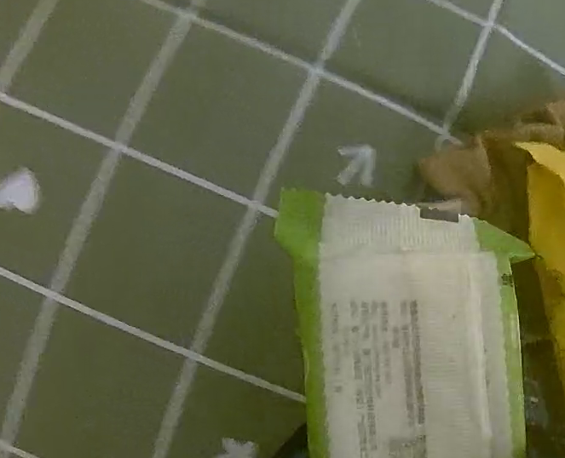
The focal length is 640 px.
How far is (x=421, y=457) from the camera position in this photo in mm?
122

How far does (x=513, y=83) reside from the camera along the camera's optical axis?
0.215m

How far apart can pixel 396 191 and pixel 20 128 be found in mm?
125

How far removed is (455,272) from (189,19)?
0.127 meters

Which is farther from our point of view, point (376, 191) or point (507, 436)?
point (376, 191)

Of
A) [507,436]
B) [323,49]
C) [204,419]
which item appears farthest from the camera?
[323,49]

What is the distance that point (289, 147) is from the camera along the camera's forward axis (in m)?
0.201

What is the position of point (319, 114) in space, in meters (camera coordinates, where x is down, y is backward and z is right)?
(-0.037, -0.204, 0.011)

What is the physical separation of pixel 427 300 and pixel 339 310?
0.019m

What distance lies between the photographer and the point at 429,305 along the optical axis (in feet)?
0.436

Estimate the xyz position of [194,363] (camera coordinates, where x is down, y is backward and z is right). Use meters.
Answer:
(0.040, -0.189, -0.027)

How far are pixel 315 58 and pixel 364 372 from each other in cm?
11.7

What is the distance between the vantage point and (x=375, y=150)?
204 mm

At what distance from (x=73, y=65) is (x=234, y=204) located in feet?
0.236

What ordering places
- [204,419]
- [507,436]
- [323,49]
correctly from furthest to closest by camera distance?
1. [323,49]
2. [204,419]
3. [507,436]

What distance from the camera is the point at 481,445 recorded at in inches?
4.82

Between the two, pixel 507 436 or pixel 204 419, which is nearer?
pixel 507 436

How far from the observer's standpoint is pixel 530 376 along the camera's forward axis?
0.192m

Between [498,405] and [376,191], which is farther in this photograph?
[376,191]

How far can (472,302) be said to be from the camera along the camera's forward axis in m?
0.133

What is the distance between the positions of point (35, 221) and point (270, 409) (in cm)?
9.4

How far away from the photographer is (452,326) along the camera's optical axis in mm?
131

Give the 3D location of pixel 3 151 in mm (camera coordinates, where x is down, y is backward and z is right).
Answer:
(-26, -191, -91)
